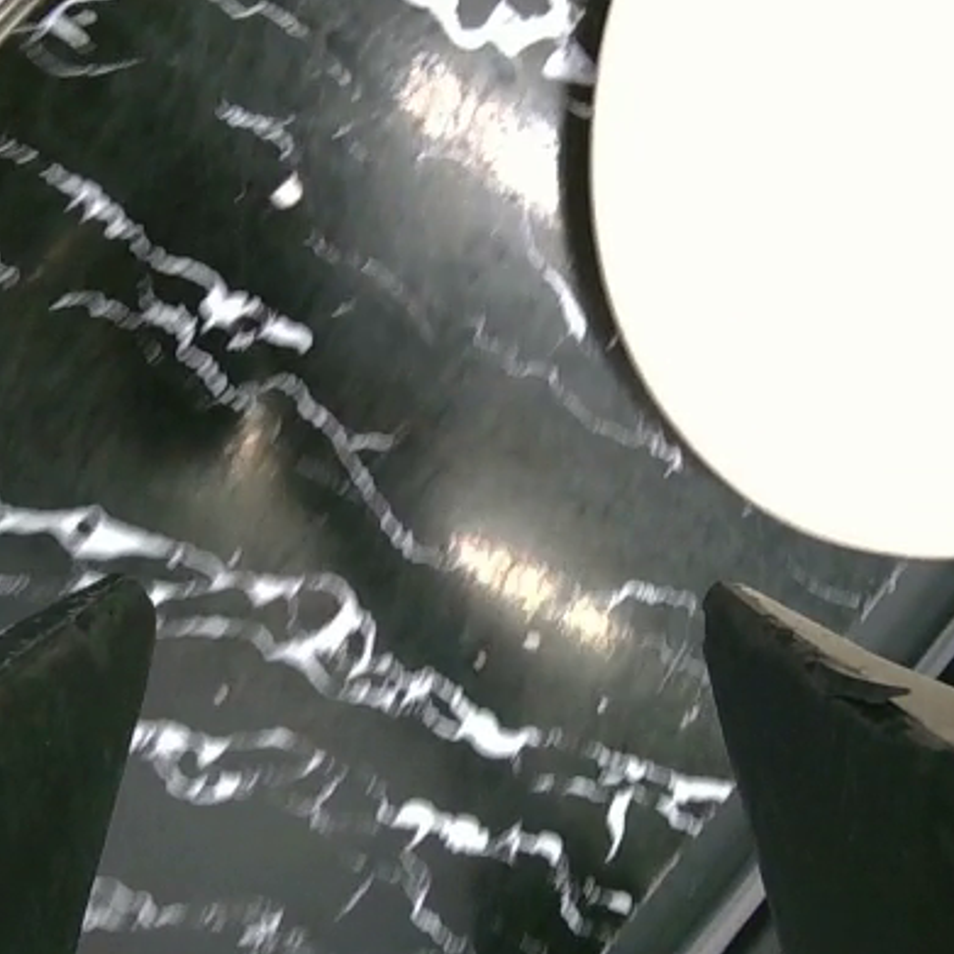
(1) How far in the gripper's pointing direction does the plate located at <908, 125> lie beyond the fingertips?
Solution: 0.134m
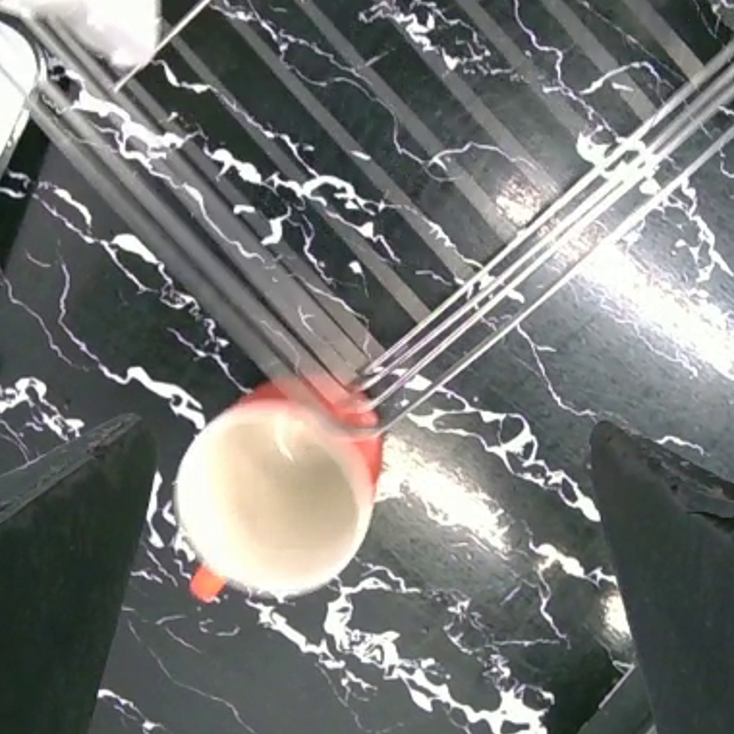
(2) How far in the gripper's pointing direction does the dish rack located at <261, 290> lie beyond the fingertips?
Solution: 0.203m
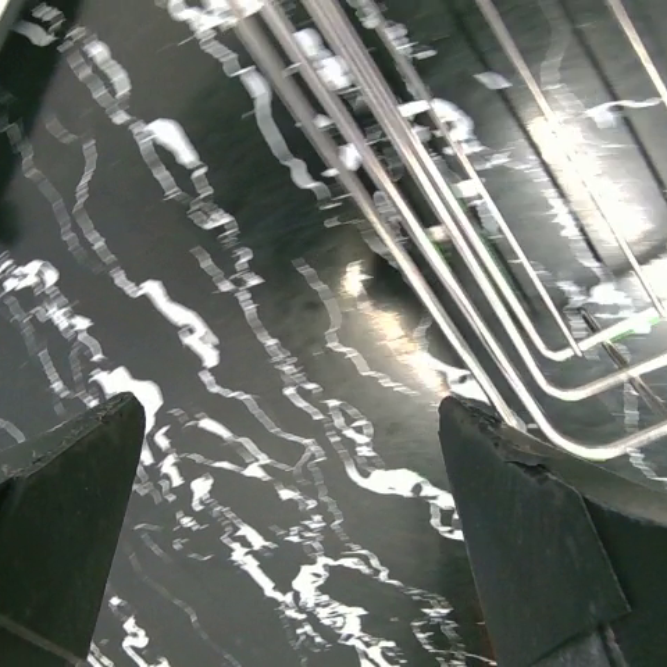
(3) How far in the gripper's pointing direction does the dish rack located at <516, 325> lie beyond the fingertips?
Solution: 0.071m
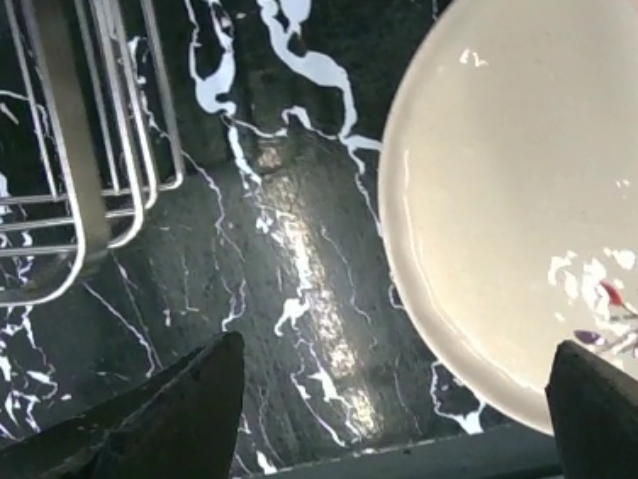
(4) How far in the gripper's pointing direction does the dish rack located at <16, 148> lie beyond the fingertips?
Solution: 0.155m
